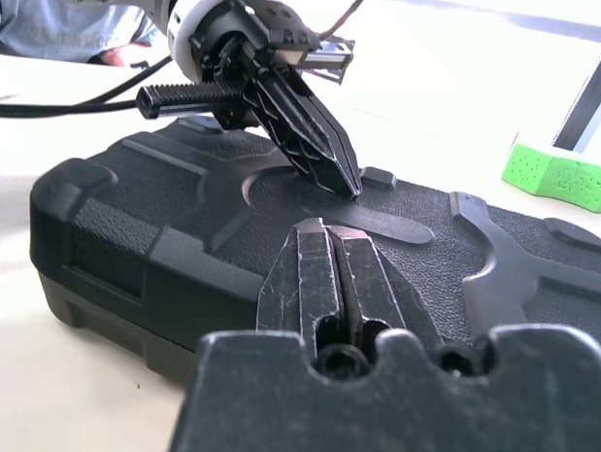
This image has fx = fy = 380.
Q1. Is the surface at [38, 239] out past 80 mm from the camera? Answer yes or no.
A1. yes

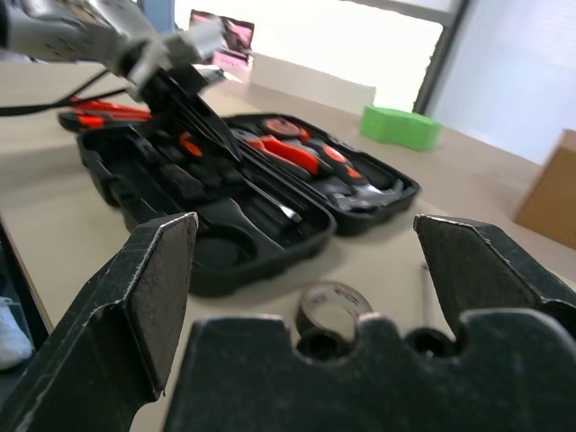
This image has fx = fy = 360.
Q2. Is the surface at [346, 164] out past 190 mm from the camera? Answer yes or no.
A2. yes

